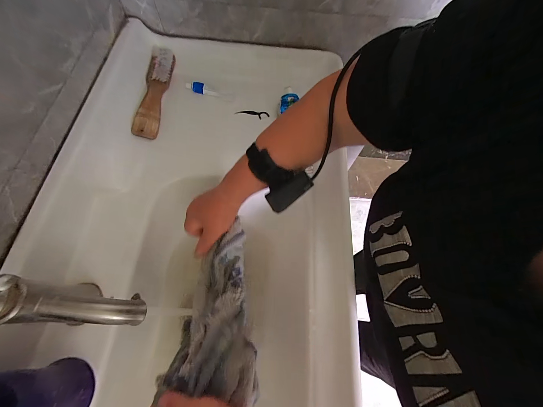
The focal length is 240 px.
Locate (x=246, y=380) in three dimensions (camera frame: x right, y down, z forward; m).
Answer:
(-0.030, 0.210, 0.287)

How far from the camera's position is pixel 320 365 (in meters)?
0.424

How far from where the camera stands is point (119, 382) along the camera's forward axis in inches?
13.94

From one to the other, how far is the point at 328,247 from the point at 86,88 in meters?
0.525

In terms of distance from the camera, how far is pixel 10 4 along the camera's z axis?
0.925 feet

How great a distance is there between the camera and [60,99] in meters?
0.353

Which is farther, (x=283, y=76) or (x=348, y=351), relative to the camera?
(x=283, y=76)

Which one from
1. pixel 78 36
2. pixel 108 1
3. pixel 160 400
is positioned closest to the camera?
pixel 160 400

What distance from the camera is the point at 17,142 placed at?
0.303 meters

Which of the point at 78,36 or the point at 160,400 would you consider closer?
the point at 160,400

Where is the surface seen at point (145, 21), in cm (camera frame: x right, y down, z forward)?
(-25.0, -36.2, 47.9)

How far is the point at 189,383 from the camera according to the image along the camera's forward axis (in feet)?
0.875

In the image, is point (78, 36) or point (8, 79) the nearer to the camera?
point (8, 79)

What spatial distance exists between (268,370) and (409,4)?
72.4 cm

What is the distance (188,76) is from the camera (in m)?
0.524

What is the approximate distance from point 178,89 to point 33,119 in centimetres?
26.1

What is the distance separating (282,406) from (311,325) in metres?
0.136

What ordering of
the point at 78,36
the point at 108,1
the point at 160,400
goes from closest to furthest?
the point at 160,400 < the point at 78,36 < the point at 108,1

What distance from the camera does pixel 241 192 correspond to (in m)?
0.367

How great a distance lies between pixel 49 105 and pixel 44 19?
0.352 feet

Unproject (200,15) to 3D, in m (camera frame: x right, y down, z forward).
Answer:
(-0.138, -0.363, 0.466)

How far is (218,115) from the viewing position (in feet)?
1.691

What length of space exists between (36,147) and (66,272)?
184 millimetres
